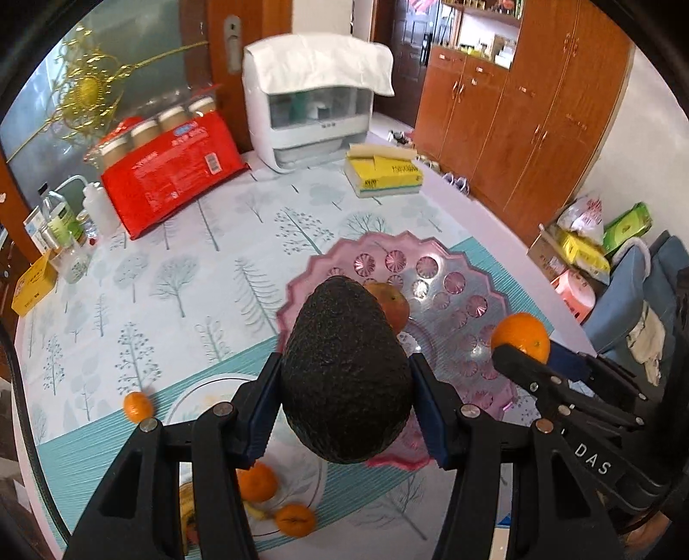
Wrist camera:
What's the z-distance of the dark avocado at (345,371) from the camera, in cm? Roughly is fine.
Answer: 9 centimetres
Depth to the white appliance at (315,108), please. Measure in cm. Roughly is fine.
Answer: 43 centimetres
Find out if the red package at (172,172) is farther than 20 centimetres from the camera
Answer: Yes
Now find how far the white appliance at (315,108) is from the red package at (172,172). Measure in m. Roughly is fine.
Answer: 0.31 metres
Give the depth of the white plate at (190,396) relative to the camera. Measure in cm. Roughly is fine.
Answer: 27 centimetres
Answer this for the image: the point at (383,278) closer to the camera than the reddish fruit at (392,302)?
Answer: No
